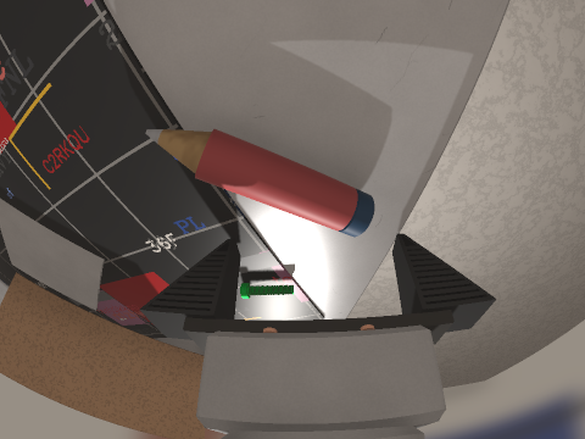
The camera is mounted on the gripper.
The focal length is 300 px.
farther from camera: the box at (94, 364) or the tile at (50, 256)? box
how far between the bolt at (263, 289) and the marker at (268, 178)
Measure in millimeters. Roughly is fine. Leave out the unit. 89
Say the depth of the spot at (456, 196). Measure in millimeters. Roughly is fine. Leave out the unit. 1101
